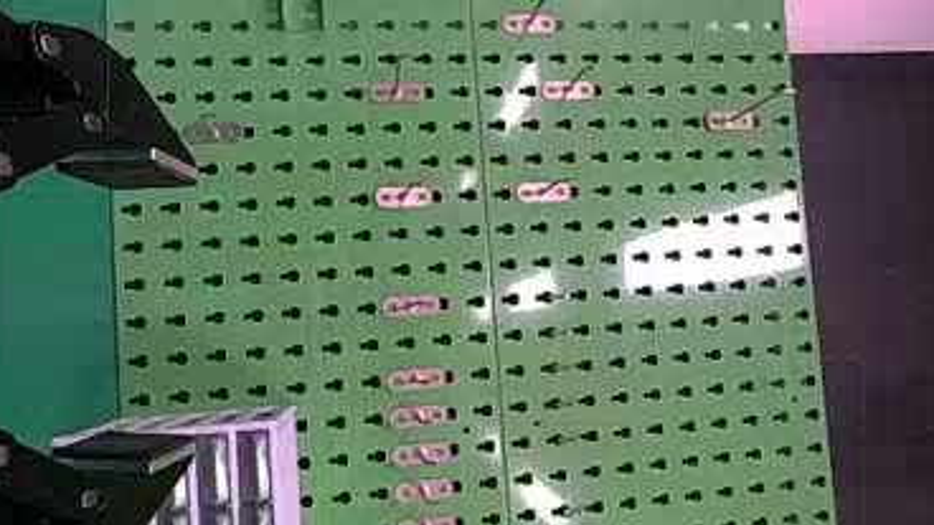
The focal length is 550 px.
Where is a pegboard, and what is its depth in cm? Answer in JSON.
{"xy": [618, 341], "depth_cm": 78.0}
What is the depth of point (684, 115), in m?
0.812
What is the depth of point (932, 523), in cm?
89.6
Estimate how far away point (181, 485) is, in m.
0.555
